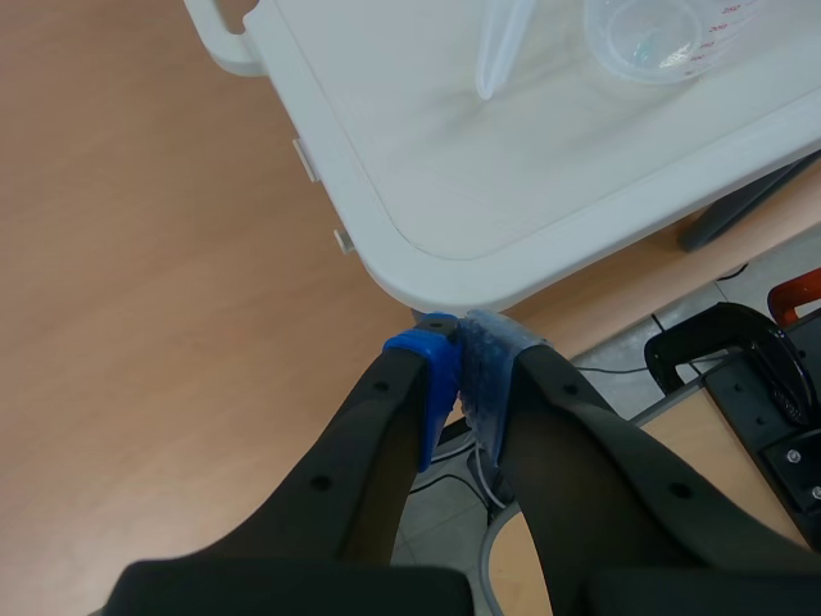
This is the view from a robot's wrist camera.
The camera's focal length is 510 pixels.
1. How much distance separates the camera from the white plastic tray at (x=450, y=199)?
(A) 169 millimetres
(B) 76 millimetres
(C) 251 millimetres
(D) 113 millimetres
C
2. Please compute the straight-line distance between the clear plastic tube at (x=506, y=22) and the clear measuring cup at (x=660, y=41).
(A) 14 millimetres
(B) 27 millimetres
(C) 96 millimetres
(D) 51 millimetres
C
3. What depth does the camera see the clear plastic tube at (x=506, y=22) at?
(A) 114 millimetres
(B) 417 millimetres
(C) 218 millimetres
C
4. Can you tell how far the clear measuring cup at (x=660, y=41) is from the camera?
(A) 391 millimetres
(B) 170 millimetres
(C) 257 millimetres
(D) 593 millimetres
C
